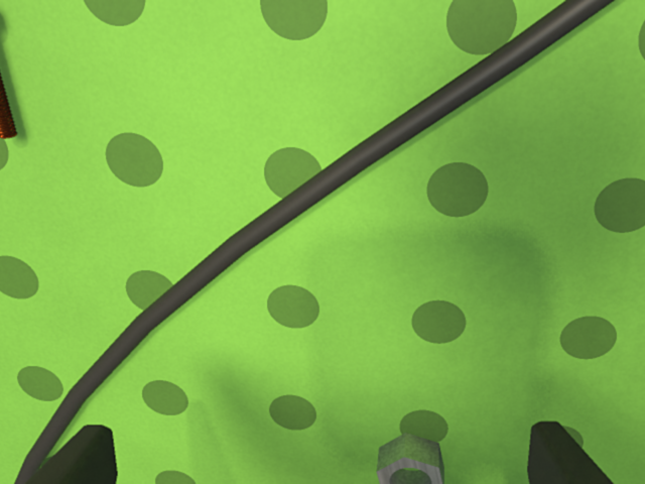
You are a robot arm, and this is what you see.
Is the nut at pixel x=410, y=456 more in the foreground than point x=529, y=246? No.
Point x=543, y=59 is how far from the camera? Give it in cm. Roughly 9.8 centimeters.
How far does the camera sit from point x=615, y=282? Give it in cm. Maybe 11.5 centimeters.
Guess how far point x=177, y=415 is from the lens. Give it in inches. Its depth is about 5.8 inches.
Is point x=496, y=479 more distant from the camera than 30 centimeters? No.
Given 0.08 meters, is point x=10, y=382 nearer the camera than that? No.
